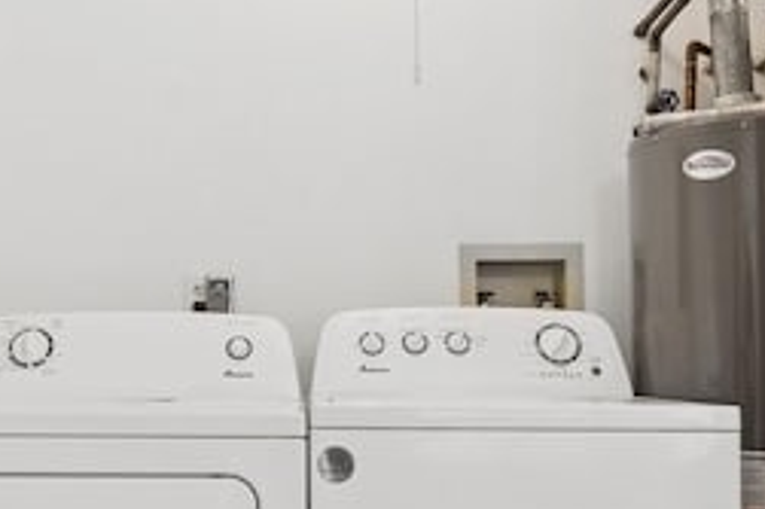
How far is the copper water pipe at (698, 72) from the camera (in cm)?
248.2
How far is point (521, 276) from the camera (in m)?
2.598
